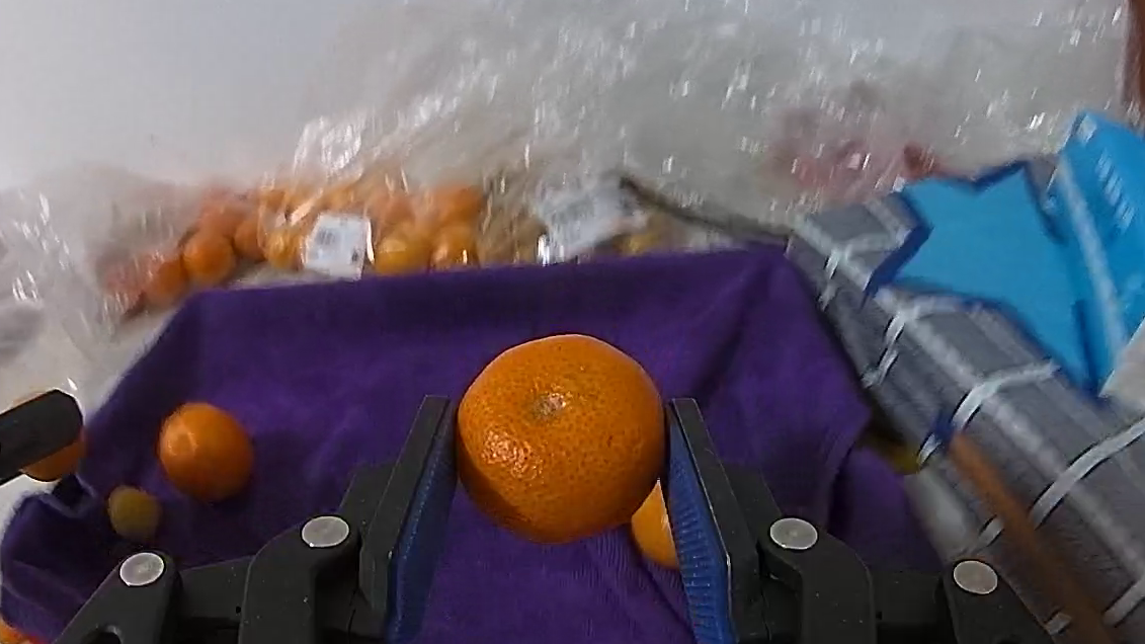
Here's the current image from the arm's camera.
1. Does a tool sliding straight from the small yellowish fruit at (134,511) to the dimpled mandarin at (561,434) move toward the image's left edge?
no
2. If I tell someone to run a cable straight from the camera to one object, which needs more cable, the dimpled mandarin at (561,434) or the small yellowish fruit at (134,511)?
the small yellowish fruit
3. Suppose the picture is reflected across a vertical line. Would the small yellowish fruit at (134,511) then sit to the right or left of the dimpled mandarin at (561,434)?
right
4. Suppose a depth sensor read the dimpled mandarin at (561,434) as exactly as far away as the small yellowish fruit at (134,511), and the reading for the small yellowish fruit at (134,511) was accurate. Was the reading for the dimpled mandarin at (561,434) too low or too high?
too high
